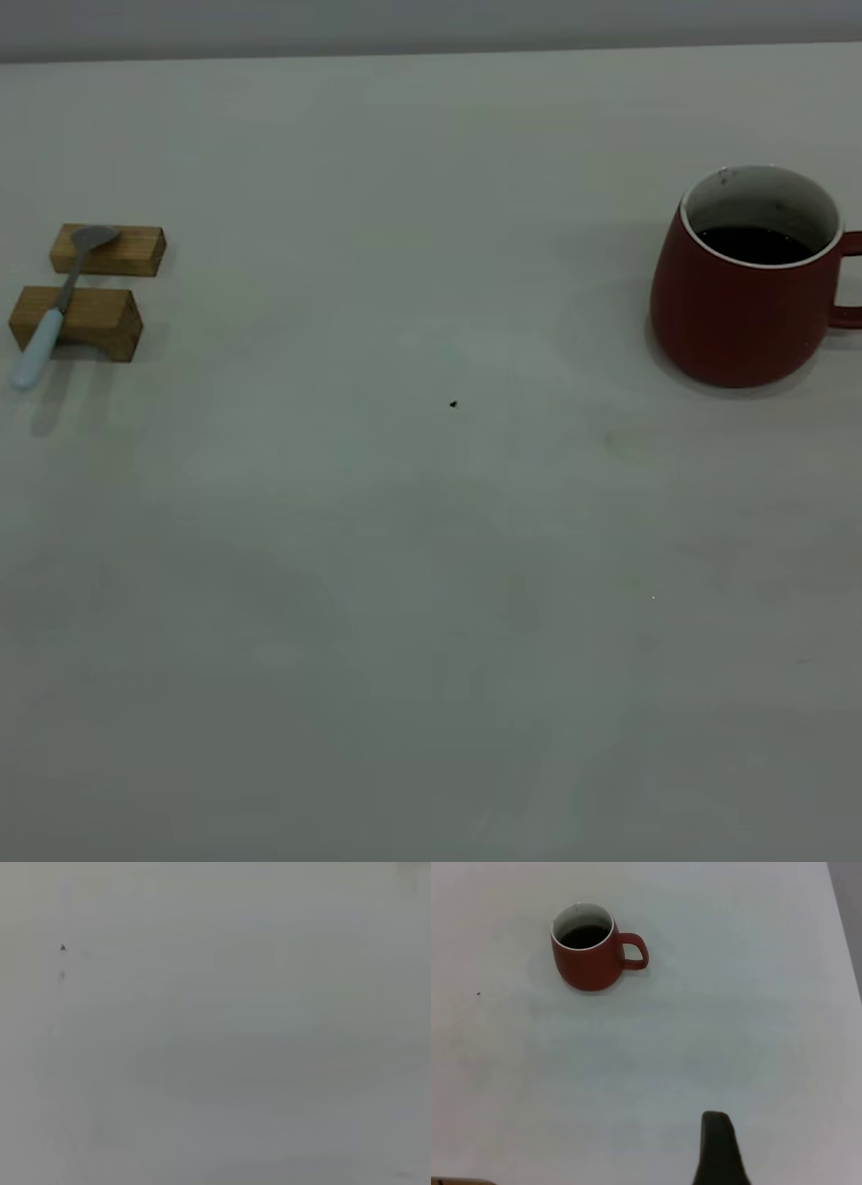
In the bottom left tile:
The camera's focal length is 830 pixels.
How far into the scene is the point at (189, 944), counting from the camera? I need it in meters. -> 0.544m from the camera.
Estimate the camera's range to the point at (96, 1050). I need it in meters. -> Roughly 0.518m.
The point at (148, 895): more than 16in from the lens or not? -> Yes.
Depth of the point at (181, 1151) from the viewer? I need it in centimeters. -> Roughly 48.3cm.
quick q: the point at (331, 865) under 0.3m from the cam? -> No.
